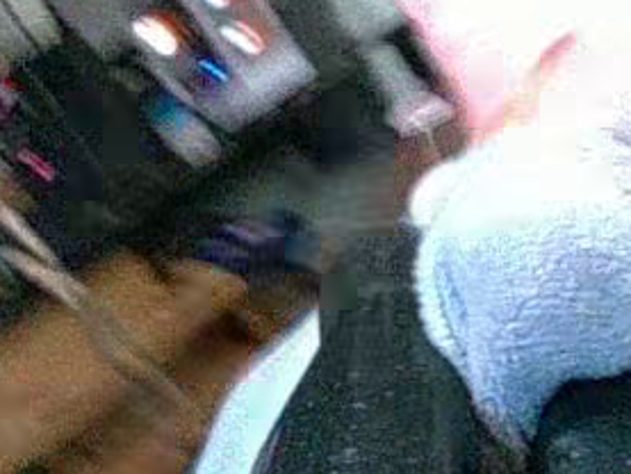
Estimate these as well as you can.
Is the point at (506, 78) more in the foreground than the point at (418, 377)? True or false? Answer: false
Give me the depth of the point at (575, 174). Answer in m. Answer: Along the camera's viewing axis, the point at (575, 174) is 0.070 m out.
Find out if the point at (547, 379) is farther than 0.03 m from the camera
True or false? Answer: true
